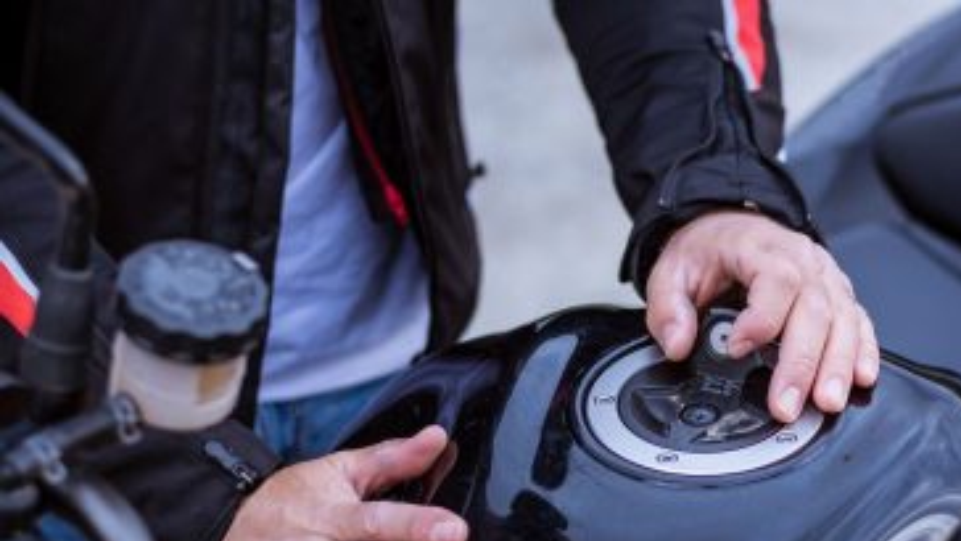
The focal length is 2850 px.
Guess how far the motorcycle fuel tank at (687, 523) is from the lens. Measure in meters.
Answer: 1.35 meters
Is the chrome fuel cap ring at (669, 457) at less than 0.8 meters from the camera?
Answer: No
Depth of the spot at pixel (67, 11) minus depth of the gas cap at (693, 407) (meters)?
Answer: 0.24 meters
